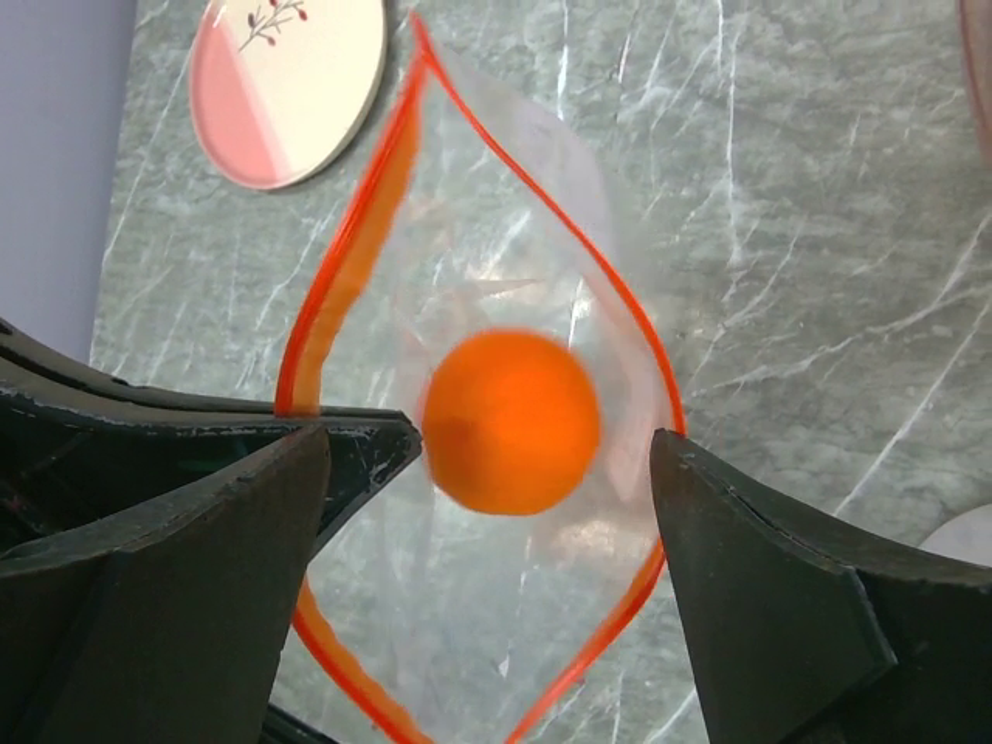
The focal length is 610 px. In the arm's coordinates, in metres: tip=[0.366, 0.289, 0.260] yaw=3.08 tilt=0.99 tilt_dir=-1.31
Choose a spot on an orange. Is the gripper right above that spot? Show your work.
Orange: pixel (512, 425)
Going straight down, the gripper lands at: (681, 415)
Error right in the picture ~ -0.026 m
Error up in the picture ~ 0.001 m
Picture right, in the arm's axes = (cos(yaw), sin(yaw)) = (cos(3.08), sin(3.08)) = (-0.998, 0.062)
Picture up, in the arm's axes = (-sin(yaw), cos(yaw)) = (-0.062, -0.998)
Move = error right * picture right + error up * picture up = -0.026 * (-0.998, 0.062) + 0.001 * (-0.062, -0.998) = (0.026, -0.003) m
Target = tip + move = (0.366, 0.289) + (0.026, -0.003) = (0.392, 0.286) m
Distance to move = sqrt(0.026**2 + (-0.003)**2) = 0.026 m
Lined up (within 0.02 m)? 0.026 >= 0.02, so no
